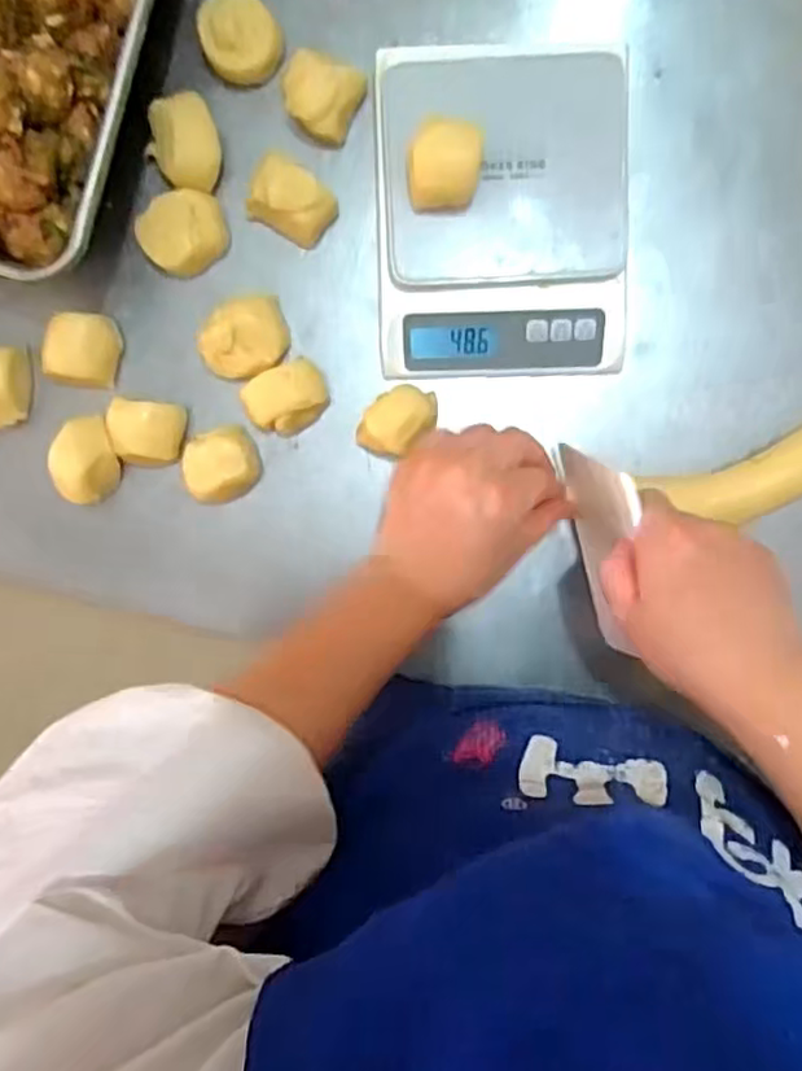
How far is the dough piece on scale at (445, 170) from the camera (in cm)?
45.9
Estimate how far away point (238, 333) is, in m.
0.489
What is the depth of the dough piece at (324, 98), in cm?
49.0
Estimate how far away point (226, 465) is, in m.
0.498
